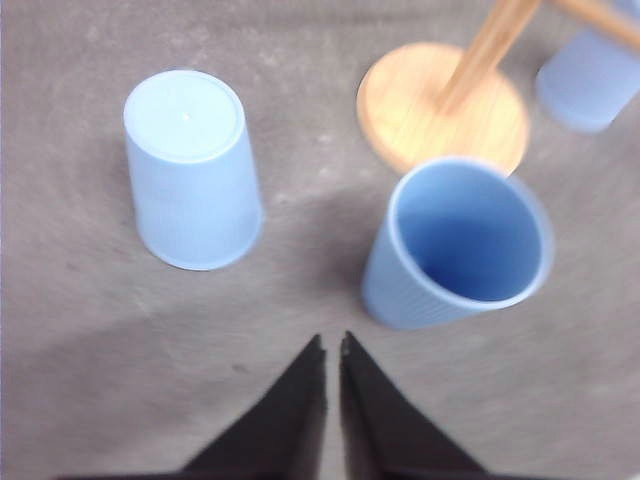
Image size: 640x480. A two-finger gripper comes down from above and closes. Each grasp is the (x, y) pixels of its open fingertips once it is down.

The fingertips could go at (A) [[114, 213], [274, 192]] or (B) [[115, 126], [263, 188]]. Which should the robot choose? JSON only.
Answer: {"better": "B", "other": "slips"}

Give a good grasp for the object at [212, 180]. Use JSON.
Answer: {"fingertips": [[110, 171], [265, 155]]}

